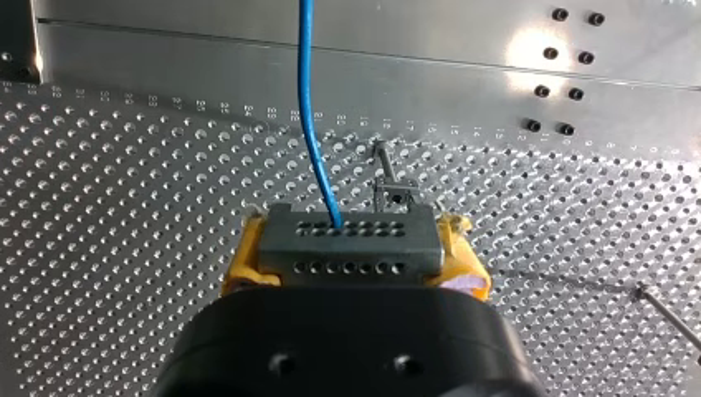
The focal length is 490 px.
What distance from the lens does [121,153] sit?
0.436 metres

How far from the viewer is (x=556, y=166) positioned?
449mm

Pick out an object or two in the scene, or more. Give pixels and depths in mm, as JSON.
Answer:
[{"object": "grey connector", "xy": [346, 243], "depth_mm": 117}]

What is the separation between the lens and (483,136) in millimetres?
436

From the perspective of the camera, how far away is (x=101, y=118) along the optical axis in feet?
1.393

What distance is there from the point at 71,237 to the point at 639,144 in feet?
1.718

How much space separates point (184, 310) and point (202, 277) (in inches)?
1.71

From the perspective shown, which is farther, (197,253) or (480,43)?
(197,253)

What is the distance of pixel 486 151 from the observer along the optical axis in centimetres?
44.2

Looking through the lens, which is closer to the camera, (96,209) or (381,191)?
(381,191)

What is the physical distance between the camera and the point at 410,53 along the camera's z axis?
0.410m

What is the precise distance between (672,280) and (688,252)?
32 millimetres

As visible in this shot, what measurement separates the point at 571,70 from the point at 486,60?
72 millimetres

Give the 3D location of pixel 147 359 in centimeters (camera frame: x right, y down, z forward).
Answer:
(-20.9, 16.1, 51.7)

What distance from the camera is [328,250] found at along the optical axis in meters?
0.115

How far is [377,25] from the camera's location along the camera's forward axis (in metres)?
0.401

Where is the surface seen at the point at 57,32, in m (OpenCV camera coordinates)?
(-0.234, -0.138, 0.399)

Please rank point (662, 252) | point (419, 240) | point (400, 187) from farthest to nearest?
1. point (662, 252)
2. point (400, 187)
3. point (419, 240)
